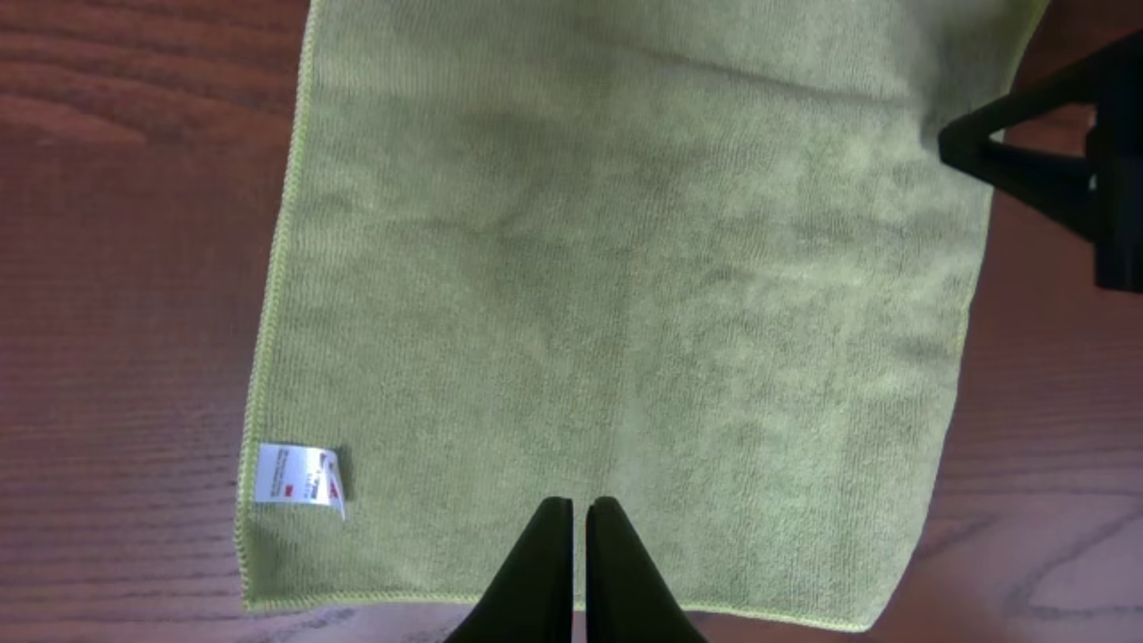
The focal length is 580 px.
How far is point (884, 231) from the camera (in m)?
0.268
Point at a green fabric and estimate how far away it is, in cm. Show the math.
Location: (629, 242)
Edge pixels: (269, 290), (965, 316)
Apparent span = √((965 − 269)² + (316 − 290)²) = 696 px
True span ≈ 31.0 cm
Depth = focal length × true span ÷ apparent span = 580 × 31.0 ÷ 696 = 25.8 cm
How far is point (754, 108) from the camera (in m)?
0.252
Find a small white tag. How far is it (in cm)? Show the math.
Location: (295, 479)
Edge pixels: (256, 472), (340, 485)
Apparent span = √((340 − 256)² + (485 − 472)²) = 85 px
True span ≈ 3.1 cm
Depth = focal length × true span ÷ apparent span = 580 × 3.1 ÷ 85 = 21.2 cm
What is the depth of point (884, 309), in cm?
27.0
